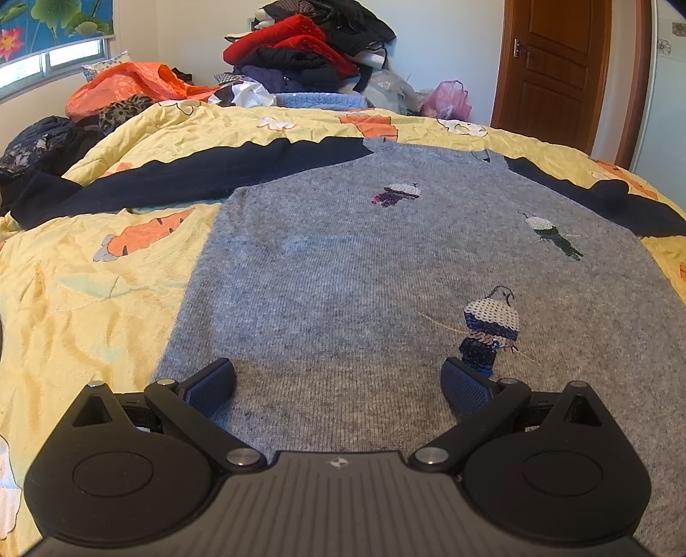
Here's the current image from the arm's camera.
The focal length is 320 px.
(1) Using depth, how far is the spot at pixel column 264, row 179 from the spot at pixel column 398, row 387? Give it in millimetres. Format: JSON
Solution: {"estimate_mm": 235}
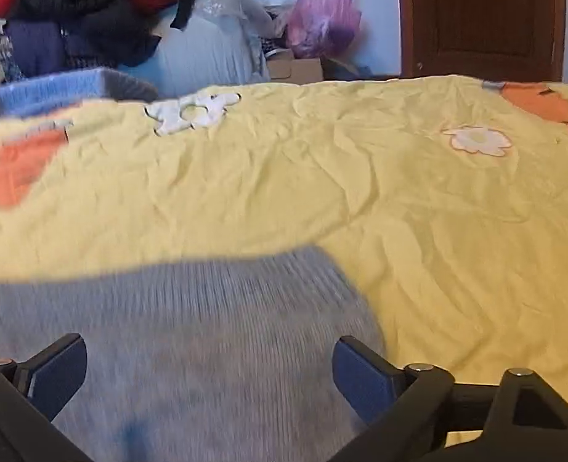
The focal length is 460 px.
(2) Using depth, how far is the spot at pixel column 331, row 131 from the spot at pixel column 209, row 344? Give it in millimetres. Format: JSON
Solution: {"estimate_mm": 248}
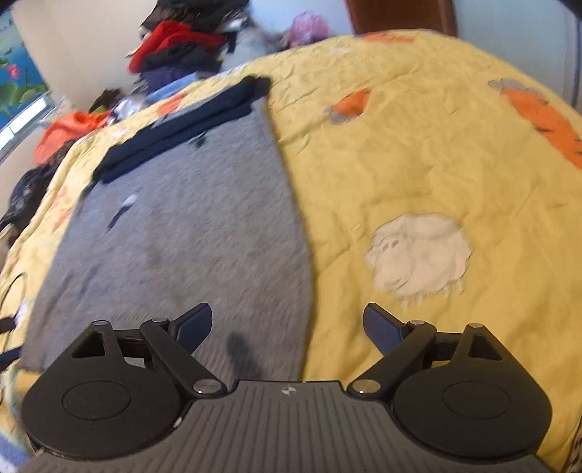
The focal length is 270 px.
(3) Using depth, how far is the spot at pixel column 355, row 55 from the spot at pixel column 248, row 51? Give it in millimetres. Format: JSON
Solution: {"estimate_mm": 1438}
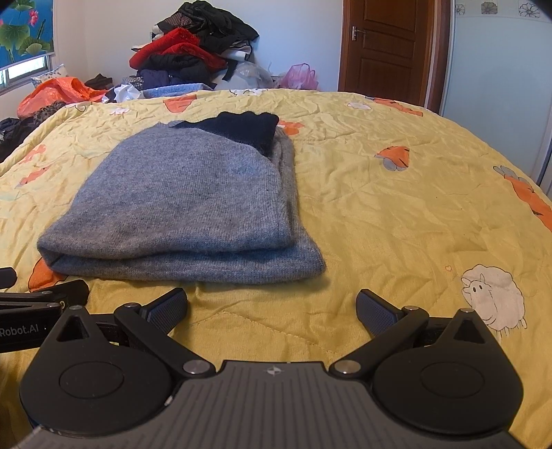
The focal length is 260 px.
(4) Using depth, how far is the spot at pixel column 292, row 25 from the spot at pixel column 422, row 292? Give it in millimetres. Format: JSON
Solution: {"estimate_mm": 2398}
